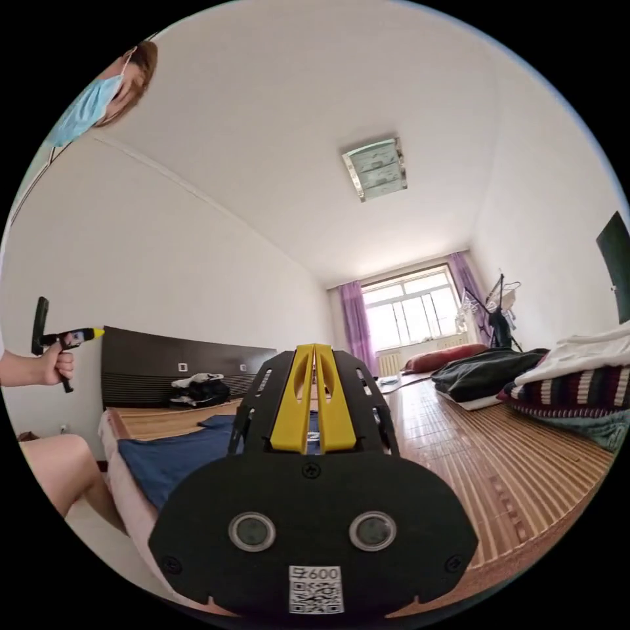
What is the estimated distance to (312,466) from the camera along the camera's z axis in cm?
4.6

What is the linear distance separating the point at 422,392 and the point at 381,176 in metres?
2.718

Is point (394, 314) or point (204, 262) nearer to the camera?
point (204, 262)

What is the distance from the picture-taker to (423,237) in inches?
135.21

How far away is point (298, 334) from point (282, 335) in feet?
1.705

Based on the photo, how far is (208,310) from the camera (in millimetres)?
2011

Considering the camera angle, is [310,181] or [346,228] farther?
[346,228]

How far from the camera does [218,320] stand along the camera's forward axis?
6.936 feet

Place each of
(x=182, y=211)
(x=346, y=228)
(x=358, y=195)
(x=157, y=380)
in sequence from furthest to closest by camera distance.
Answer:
(x=346, y=228) → (x=358, y=195) → (x=182, y=211) → (x=157, y=380)

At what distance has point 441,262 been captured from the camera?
4.171m

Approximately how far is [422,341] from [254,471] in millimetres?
5178

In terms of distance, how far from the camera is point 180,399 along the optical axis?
114.7cm

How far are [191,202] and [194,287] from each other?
4.388 feet

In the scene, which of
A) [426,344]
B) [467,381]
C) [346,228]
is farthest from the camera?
[426,344]

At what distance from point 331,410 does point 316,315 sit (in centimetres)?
445.0

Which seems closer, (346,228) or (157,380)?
(157,380)

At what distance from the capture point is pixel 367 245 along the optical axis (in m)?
3.723

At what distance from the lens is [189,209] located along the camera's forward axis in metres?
1.942

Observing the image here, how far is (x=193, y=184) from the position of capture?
188.8 centimetres

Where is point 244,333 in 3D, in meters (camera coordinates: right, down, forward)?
(-0.924, 0.156, 2.435)

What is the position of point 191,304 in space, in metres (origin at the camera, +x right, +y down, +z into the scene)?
(-1.356, -0.197, 1.831)

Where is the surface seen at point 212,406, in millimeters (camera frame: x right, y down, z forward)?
(-749, 637, 1199)

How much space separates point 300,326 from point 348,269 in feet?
6.720
